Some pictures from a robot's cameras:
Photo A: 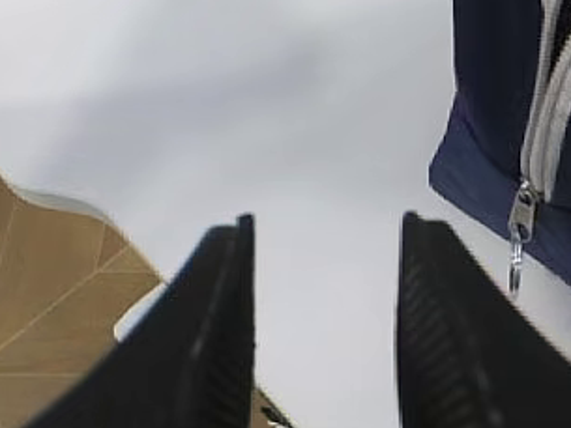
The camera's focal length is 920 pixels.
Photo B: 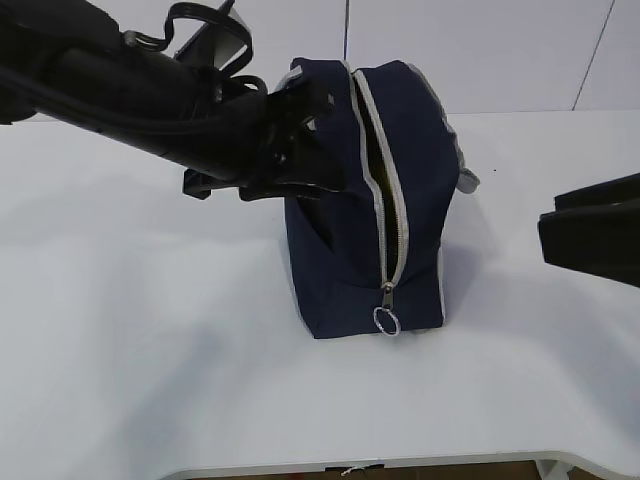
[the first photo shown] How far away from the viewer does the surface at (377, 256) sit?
0.423 m
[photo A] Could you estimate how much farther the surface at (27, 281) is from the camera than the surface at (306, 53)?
0.844 m
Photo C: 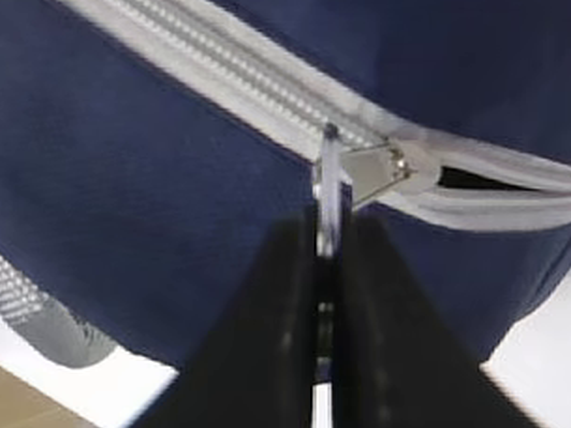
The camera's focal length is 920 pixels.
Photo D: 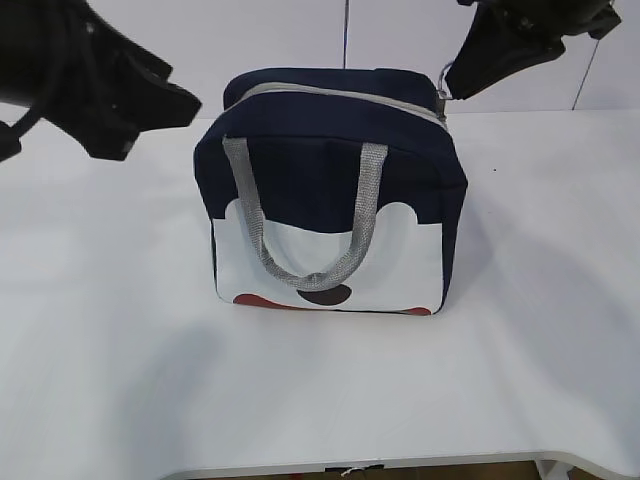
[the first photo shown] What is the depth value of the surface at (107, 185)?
0.465 m
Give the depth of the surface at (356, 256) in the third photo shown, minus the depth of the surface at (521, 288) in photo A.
-0.302 m
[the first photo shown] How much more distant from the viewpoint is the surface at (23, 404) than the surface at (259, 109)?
0.765 m
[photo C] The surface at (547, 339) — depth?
0.363 m
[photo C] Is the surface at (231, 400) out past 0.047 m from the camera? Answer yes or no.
yes
